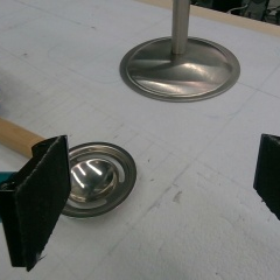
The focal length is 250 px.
depth of pixel <33, 213>: 71 mm
less depth (the bowl near <94, 175> vs pixel <185, 76>): The bowl near <94, 175>
sensor-to-pixel <246, 153> distance: 219 mm
pixel <91, 54> depth estimate: 353 mm
pixel <11, 104> camera distance: 286 mm
pixel <33, 213> to the bowl near <94, 175> dist: 128 mm
pixel <259, 18> depth: 1528 mm
real distance pixel <246, 153> to pixel <11, 104>: 253 mm
